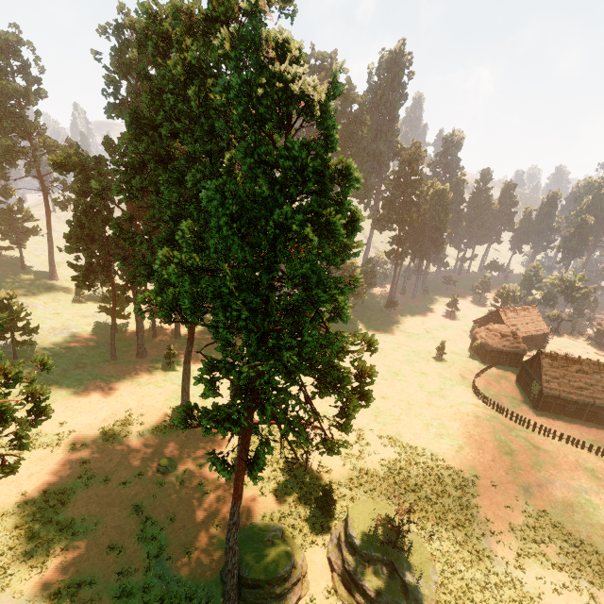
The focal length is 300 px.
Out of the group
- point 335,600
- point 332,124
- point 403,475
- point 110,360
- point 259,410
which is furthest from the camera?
point 110,360

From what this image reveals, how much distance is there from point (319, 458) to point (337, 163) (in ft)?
95.1

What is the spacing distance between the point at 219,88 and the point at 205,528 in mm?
28519

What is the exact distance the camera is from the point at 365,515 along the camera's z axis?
74.3ft

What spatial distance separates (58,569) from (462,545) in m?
28.9

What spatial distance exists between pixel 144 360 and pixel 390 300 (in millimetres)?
51256

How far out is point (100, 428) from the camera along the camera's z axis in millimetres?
29906

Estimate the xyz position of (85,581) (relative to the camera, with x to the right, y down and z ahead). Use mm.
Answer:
(-13414, 17330, 18703)

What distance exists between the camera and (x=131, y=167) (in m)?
22.4

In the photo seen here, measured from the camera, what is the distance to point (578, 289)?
76.4m

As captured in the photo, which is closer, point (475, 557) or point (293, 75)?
point (293, 75)

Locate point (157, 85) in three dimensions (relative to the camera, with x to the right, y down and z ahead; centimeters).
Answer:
(-988, -1477, 2059)

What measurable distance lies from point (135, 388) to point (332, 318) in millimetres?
32416

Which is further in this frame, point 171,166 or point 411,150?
point 411,150

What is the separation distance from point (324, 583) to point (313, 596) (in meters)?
1.07

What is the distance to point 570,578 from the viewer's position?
73.0 ft

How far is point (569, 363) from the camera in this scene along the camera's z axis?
147 ft

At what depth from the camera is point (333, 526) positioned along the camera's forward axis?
24.5 m

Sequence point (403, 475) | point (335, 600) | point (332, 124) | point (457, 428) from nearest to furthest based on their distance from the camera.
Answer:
point (332, 124) < point (335, 600) < point (403, 475) < point (457, 428)

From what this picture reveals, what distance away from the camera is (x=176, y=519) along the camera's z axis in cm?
2358

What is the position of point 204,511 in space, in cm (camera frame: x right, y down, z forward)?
(-794, 1708, 2456)

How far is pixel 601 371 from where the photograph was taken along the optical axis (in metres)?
43.7

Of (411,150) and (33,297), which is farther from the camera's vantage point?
(411,150)
